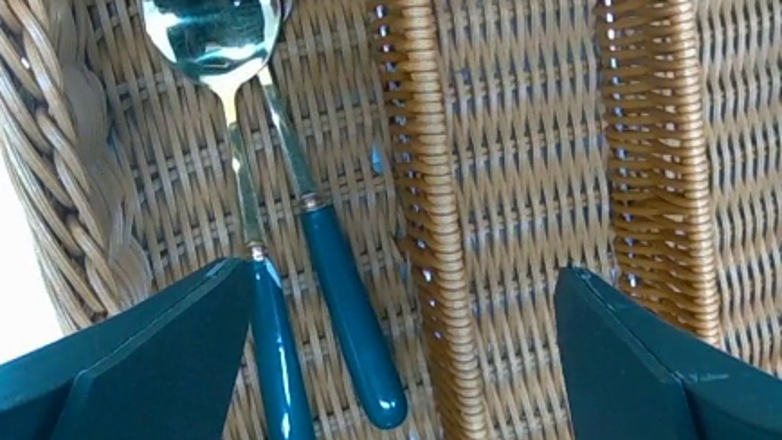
Dragging the wicker tray seen at [615, 31] to the left in the image: away from the centre or toward the centre? -> toward the centre
To tow the wicker tray seen at [615, 31] closer to the centre of the photo, which side of it should the rope be tied to, right or left? -> left
